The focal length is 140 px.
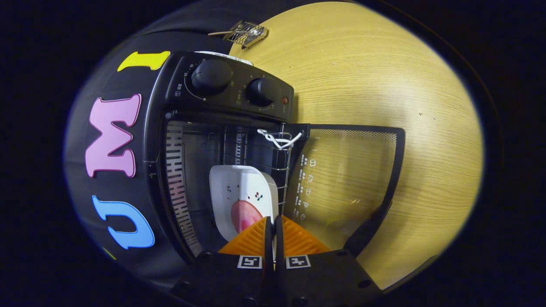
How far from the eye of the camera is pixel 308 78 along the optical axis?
20.1 centimetres

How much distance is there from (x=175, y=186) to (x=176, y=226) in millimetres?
90

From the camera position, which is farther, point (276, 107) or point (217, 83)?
point (276, 107)

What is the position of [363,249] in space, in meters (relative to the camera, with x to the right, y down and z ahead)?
(0.126, 0.151, 0.123)

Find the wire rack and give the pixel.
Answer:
[283,180]

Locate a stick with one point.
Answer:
[220, 33]

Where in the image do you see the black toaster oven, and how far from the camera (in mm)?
(228, 97), 121 mm

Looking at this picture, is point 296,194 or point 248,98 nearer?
point 248,98

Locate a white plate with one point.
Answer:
[237,185]

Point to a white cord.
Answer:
(278, 142)

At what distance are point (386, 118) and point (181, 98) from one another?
0.209m

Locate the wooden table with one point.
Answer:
(386, 84)

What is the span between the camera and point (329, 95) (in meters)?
0.180

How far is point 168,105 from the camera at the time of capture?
84 mm

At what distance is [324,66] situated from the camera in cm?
17.7

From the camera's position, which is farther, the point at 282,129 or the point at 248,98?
the point at 282,129

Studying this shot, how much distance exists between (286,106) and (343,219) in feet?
0.613

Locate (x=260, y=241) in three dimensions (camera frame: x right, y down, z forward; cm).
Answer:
(-1.1, 7.9, 9.3)

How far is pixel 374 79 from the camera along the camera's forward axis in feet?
0.415

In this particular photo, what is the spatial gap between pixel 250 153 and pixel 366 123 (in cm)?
18.6

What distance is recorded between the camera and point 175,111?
9.3 cm

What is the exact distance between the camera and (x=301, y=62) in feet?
0.674

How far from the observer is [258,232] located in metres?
0.107
